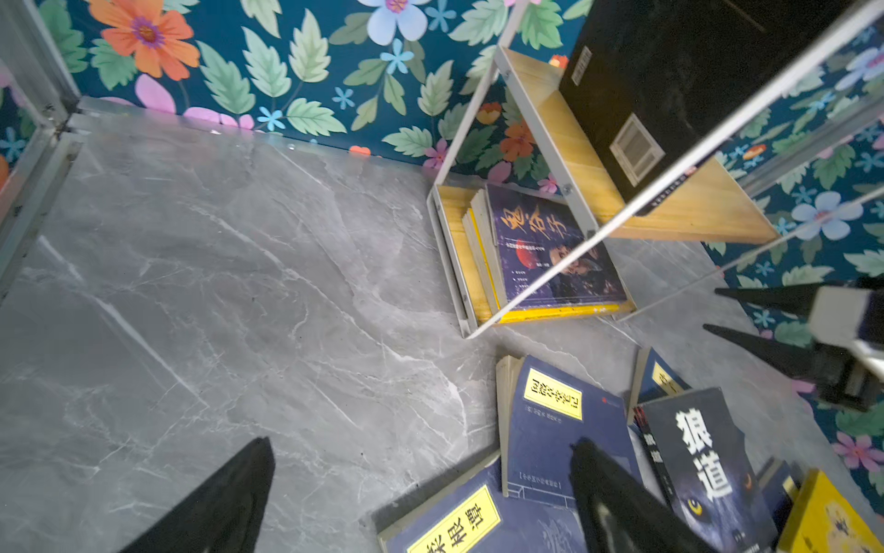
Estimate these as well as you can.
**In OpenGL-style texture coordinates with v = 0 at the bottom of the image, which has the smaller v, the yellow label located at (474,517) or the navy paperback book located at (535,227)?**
the yellow label

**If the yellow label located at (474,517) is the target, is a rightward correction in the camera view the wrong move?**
no

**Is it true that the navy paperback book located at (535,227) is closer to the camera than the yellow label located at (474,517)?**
no

